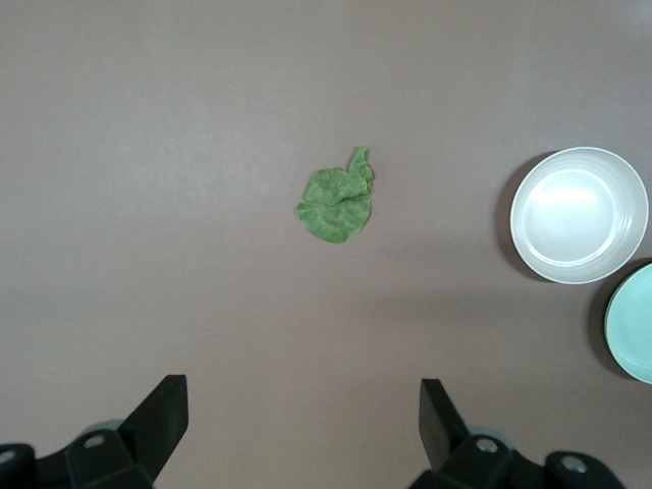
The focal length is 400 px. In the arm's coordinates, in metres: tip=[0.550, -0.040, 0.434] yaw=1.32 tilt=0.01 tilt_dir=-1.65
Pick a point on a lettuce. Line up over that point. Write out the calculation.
Lettuce: pixel (337, 198)
Where the gripper would land: (326, 264)
Error right in the image ≈ 0.019 m
Error up in the image ≈ 0.098 m
Image right, in the arm's axes = (cos(yaw), sin(yaw)) = (cos(1.32), sin(1.32)) = (0.248, 0.969)
Image up, in the arm's axes = (-sin(yaw), cos(yaw)) = (-0.969, 0.248)
Move = error right * image right + error up * image up = 0.019 * (0.248, 0.969) + 0.098 * (-0.969, 0.248) = (-0.090, 0.043) m
Target = tip + move = (0.550, -0.040) + (-0.090, 0.043) = (0.460, 0.003) m
Length of the move = sqrt((-0.090)^2 + 0.043^2) = 0.100 m
Lined up already (within 0.02 m)? 0.100 >= 0.02, so no
